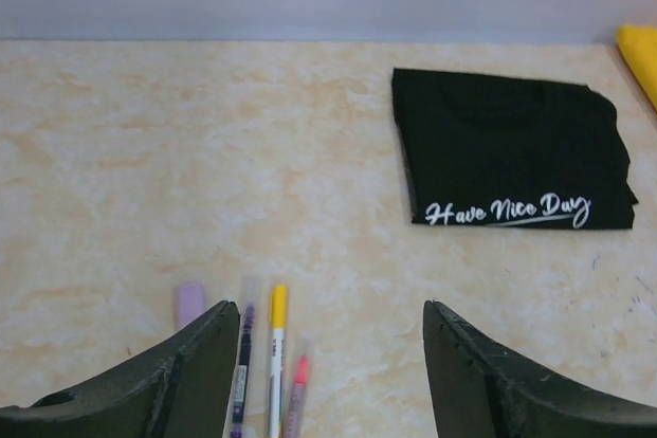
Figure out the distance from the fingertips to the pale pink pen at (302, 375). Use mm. ~255 mm
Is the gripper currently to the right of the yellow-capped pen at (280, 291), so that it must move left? Yes
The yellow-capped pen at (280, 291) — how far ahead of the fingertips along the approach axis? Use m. ~0.163 m
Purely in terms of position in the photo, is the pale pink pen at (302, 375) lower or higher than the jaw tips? Lower
